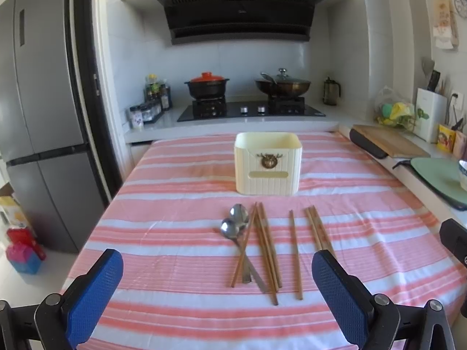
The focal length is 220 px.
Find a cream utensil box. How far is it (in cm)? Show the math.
Location: (268, 159)
Endpoints: (235, 163), (300, 163)
Size in the image = 300 - 235 = 65 px
Actual size ~ 15.8 cm
Depth = focal length * actual size / size in the image = 220 * 15.8 / 65 = 53.5 cm
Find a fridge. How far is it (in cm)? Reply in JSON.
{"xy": [41, 131], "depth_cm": 90.5}
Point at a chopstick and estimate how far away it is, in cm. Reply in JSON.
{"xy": [254, 211], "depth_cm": 49.6}
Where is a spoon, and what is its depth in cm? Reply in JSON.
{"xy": [229, 229], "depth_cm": 43.8}
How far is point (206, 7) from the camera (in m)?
0.973
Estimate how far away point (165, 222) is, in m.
0.494
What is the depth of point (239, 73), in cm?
136.1
